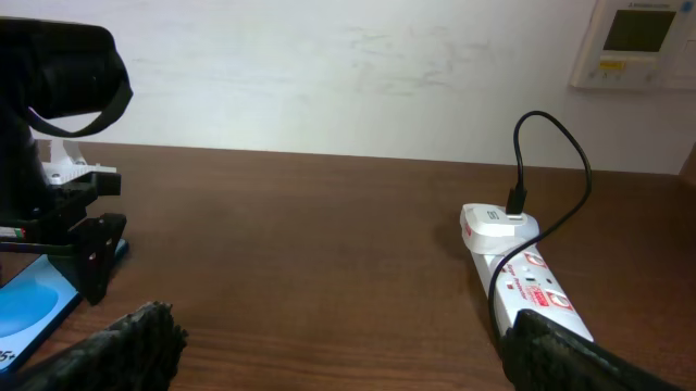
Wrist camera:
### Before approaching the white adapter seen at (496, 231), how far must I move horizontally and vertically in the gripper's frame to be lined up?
14.7 cm to the right / 10.5 cm down

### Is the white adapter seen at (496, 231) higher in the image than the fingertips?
yes

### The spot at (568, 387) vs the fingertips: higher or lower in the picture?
lower

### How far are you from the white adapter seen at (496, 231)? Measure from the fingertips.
29.0 cm

